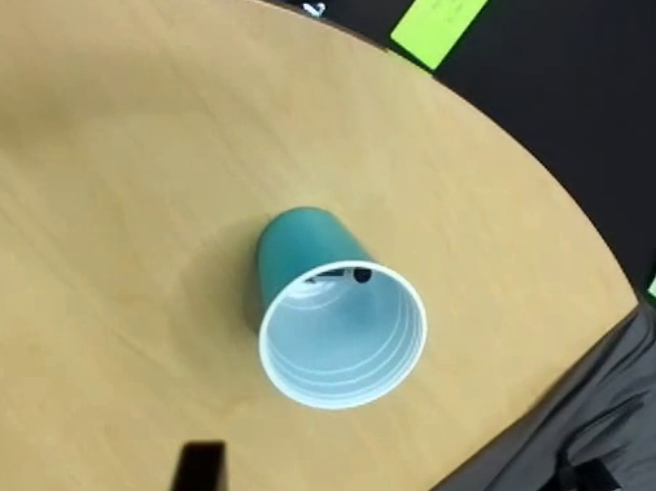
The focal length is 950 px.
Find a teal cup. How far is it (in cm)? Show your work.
Pixel: (342, 316)
Edge pixels: (339, 220), (345, 408)
Size in pixels = sqrt((345 - 339)^2 + (408 - 220)^2) = 188 px
Actual size: about 11.9 cm
Distance = focal length * actual size / size in pixels = 950 * 11.9 / 188 = 60.1 cm
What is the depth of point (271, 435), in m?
0.723
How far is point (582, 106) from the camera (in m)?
0.878
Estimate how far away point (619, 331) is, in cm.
73.9
